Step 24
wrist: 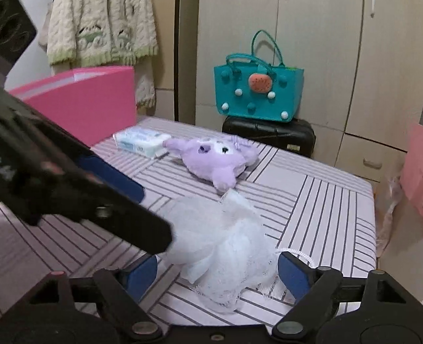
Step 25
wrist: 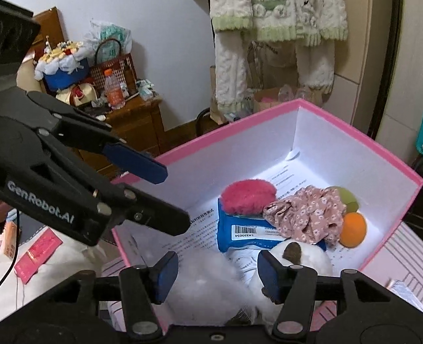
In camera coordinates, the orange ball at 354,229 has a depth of 0.246 m.
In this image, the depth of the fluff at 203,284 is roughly 0.213 m.
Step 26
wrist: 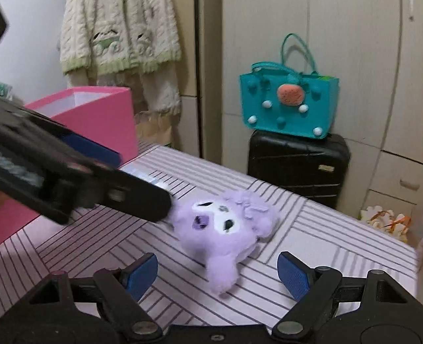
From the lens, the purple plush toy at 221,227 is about 0.184 m away.
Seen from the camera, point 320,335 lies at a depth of 0.048 m.
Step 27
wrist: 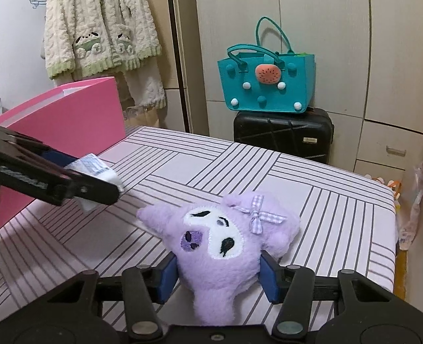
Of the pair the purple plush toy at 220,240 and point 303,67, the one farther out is point 303,67.
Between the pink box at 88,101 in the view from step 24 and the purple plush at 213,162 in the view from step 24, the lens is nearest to the purple plush.
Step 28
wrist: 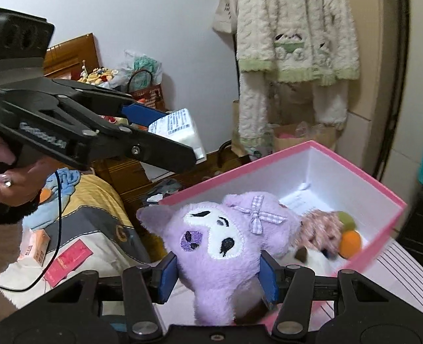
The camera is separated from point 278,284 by 0.098 m.
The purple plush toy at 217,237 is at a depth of 0.142 m.
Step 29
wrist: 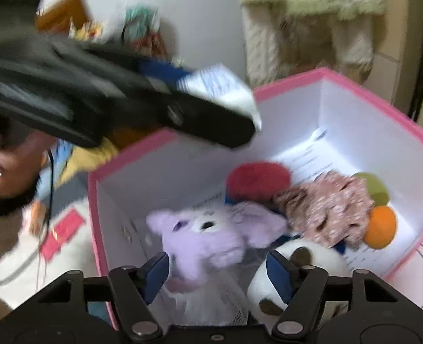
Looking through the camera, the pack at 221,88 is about 0.135 m away.
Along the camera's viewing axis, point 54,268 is 0.529 m out.
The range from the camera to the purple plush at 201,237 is 0.141 m.
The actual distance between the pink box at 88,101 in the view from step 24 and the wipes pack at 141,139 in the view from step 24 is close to 0.105 m.
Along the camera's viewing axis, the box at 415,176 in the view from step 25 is 0.196 m out.
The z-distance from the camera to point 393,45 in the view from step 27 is 0.622 m.
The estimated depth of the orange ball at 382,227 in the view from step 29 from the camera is 0.192 m.
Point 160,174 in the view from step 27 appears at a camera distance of 0.285 m.
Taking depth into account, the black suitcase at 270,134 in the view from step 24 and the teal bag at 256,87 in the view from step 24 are 0.170 m apart.
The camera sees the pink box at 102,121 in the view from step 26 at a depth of 0.297 m.
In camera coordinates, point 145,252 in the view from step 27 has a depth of 0.184 m.
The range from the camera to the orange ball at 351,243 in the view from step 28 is 0.303 m.
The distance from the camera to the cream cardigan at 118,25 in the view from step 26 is 0.820 m.
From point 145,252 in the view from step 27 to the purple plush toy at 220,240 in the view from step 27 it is 0.077 m.
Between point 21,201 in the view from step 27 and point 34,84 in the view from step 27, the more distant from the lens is point 34,84 in the view from step 27.
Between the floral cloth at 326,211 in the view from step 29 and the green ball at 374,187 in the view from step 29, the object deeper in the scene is the green ball.
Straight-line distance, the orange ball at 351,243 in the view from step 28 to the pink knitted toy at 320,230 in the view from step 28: 0.079 m.
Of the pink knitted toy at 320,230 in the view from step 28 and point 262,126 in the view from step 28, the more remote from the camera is point 262,126 in the view from step 28.
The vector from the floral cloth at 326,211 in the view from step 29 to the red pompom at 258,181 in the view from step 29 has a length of 0.075 m.
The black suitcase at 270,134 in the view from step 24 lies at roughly 0.841 m from the camera.
